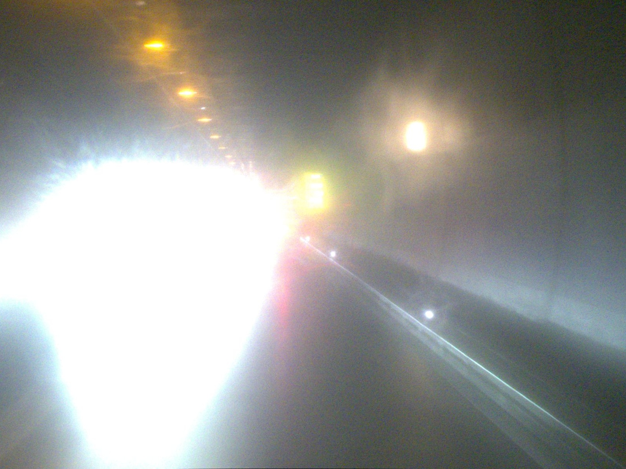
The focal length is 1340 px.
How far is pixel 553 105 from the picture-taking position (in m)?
16.4

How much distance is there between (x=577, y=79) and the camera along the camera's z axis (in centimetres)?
1509

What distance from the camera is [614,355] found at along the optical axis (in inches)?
502

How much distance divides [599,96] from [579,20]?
3.05 ft

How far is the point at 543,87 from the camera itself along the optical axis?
16.9 meters

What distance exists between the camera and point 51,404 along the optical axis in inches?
405

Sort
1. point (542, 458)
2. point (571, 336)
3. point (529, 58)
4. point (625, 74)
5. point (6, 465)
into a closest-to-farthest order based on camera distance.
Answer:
point (6, 465), point (542, 458), point (625, 74), point (571, 336), point (529, 58)

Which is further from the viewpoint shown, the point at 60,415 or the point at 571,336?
the point at 571,336

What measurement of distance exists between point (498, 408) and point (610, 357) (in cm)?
271

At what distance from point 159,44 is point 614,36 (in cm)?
1505

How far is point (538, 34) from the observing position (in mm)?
16493

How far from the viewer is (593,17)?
45.3 feet

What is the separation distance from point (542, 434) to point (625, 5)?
18.4ft

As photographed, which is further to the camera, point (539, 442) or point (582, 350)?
point (582, 350)

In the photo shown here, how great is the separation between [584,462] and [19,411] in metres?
4.07

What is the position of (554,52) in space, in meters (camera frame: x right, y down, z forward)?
(2.86, -2.14, 15.95)

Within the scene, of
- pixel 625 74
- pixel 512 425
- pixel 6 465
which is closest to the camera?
pixel 6 465

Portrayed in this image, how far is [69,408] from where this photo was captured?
34.1ft

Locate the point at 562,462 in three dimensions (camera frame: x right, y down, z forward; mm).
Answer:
(1508, 1372, 8132)

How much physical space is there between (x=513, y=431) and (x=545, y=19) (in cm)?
777

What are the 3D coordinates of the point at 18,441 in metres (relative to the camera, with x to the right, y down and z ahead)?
(-1.93, 1.35, 8.76)

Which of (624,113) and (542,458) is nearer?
(542,458)

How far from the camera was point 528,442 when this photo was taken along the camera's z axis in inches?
354
